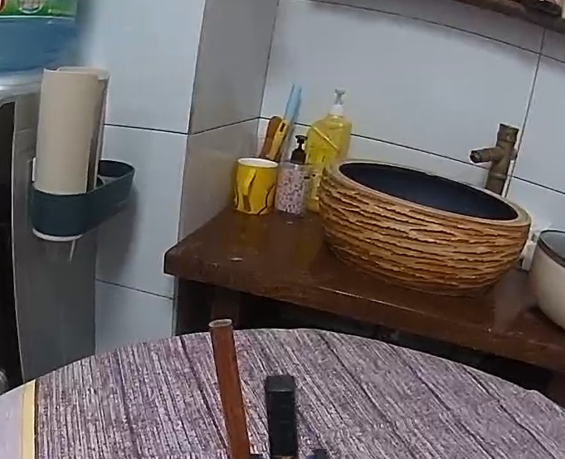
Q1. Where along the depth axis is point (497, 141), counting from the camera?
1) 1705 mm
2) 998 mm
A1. 2

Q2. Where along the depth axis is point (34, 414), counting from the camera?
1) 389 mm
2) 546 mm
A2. 1

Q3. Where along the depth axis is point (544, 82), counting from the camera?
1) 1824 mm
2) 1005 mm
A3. 2

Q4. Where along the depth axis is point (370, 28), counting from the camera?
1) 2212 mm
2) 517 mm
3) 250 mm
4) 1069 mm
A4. 4

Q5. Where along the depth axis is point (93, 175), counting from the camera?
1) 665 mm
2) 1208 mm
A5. 1

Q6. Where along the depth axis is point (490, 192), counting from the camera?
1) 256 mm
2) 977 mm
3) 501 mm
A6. 2

